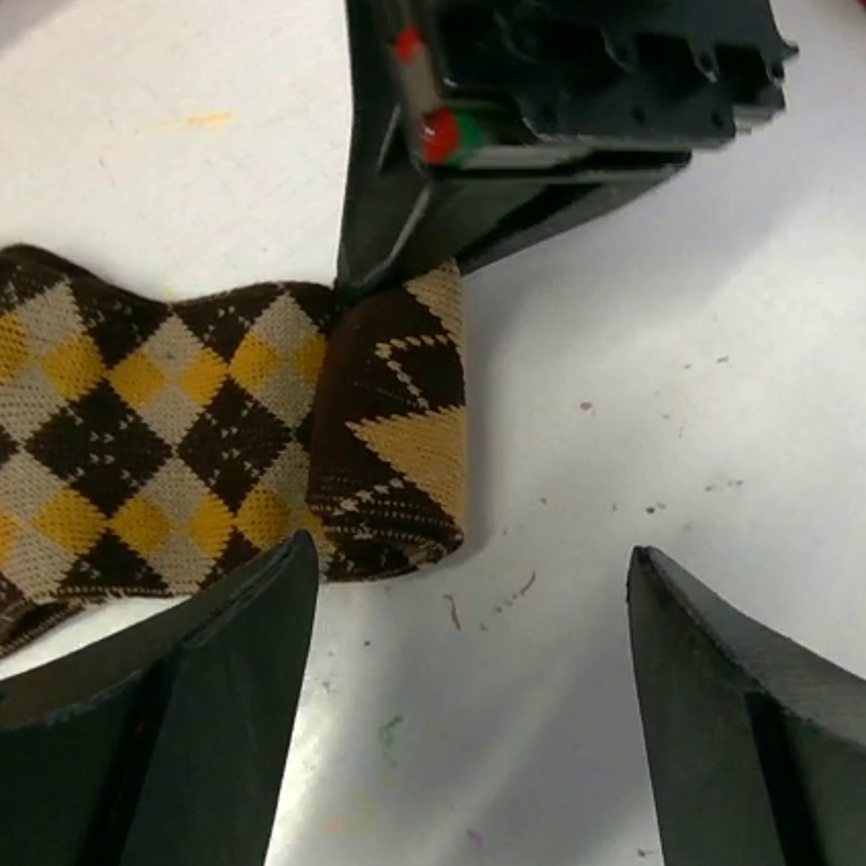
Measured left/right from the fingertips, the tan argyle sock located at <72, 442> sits 91 mm left.
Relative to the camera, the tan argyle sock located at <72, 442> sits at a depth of 178 mm.
